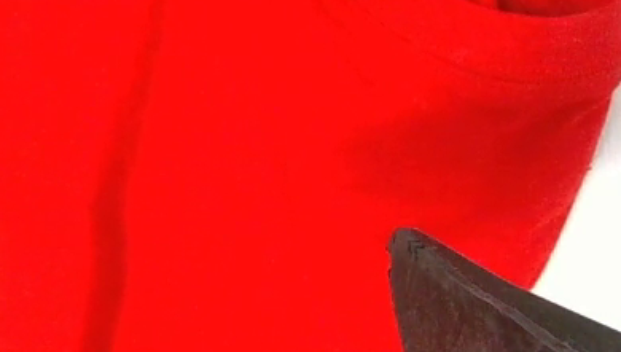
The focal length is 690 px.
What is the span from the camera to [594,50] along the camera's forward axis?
0.692 feet

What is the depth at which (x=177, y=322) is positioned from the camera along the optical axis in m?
0.247

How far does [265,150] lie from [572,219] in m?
0.097

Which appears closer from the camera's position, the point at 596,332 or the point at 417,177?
the point at 596,332

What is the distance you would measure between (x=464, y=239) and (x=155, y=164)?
0.106 metres

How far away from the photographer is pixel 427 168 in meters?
0.224

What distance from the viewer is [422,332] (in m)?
0.132

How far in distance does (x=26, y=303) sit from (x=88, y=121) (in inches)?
3.01

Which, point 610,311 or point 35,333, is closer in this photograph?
point 610,311

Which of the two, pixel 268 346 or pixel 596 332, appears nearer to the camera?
pixel 596 332

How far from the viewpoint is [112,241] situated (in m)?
0.246

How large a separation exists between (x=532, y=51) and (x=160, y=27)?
11.9 cm

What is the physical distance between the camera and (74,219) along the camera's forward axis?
9.74 inches

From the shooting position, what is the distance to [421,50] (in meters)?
0.219

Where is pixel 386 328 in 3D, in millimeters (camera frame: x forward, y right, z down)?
(235, 24, 50)

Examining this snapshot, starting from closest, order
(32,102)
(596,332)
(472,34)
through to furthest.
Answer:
(596,332), (472,34), (32,102)

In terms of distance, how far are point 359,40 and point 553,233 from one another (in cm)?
8.3

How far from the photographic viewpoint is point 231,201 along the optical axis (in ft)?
0.780

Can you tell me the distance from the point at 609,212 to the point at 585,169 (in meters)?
0.015

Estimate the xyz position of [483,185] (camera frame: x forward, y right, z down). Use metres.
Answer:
(0.222, 0.052, 0.003)

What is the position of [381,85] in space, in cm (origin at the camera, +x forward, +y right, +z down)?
(22.3, 2.1, -2.9)

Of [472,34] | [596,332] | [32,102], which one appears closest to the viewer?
[596,332]

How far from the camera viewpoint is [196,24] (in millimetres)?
231
